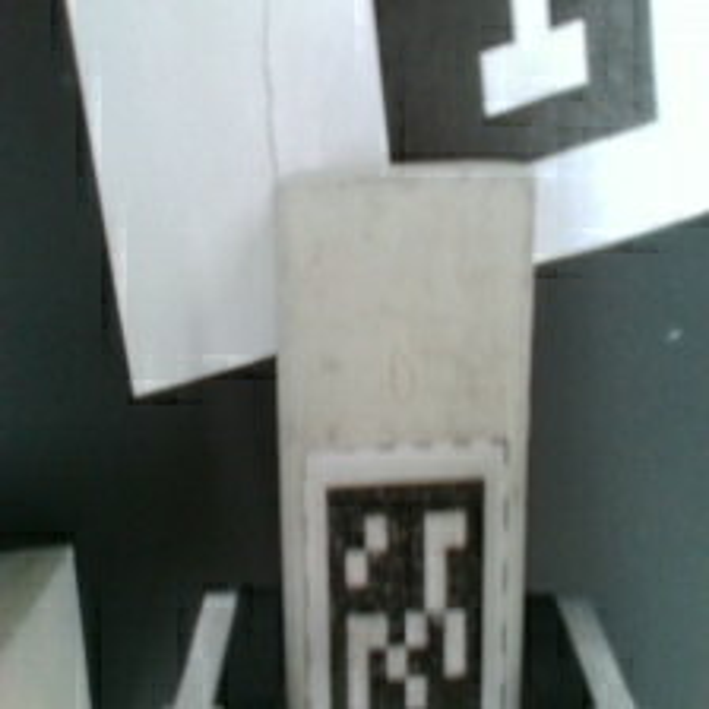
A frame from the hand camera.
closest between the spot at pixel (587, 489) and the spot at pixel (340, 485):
spot at pixel (340, 485)
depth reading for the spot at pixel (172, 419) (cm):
10
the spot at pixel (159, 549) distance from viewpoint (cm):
10
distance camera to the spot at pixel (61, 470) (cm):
10
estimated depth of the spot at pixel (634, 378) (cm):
10
